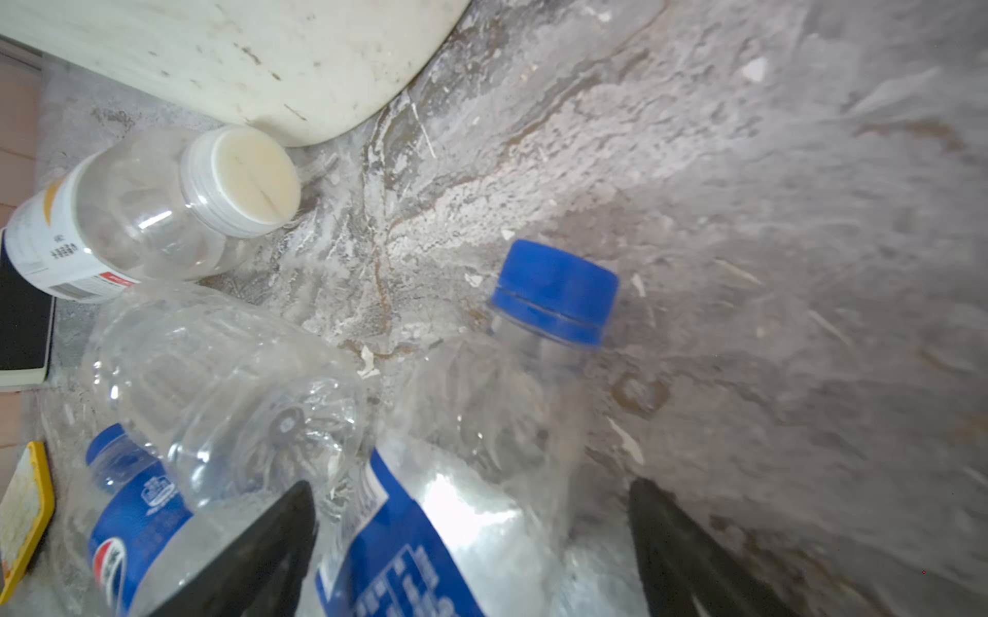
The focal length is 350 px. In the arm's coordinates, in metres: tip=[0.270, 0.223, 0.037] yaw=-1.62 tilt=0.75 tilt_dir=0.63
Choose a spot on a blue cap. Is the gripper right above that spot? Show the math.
Blue cap: pixel (557, 292)
Spot straight below the gripper: (504, 467)
Gap right in the picture ≈ 0.027 m
Gap up in the picture ≈ 0.051 m
Picture right, in the arm's axes = (cos(yaw), sin(yaw)) = (cos(-1.62), sin(-1.62)) = (-0.049, -0.999)
Picture up, in the arm's axes = (-sin(yaw), cos(yaw)) = (0.999, -0.049)
Move = gap right × picture right + gap up × picture up = 0.027 × (-0.049, -0.999) + 0.051 × (0.999, -0.049) = (0.050, -0.029) m
New position = tip + move = (0.270, 0.223) + (0.050, -0.029) = (0.320, 0.194) m
Length of the move = √(0.050² + (-0.029)²) = 0.058 m
Lined up (within 0.02 m)? 0.058 ≥ 0.02, so no
